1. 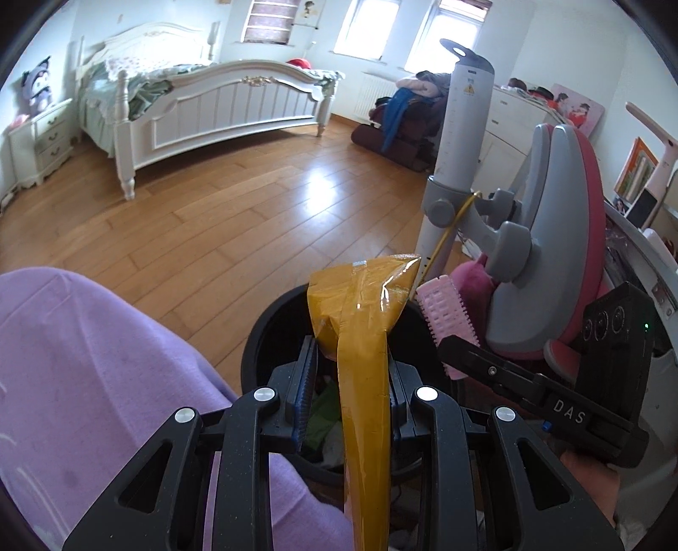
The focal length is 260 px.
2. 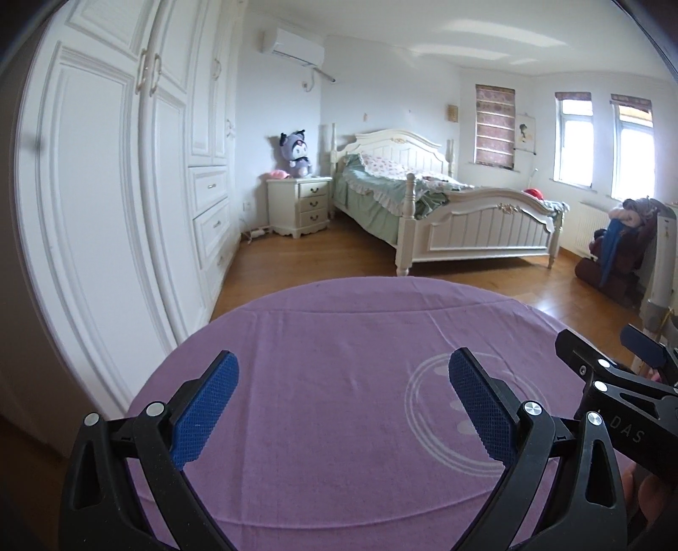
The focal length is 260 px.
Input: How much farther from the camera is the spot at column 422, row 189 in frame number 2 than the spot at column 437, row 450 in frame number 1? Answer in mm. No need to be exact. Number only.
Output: 1452
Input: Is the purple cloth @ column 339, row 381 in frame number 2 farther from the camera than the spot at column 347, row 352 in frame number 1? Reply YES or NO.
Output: YES
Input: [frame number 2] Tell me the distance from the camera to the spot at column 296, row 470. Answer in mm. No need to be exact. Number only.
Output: 148
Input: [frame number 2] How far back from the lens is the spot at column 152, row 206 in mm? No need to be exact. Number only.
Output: 590
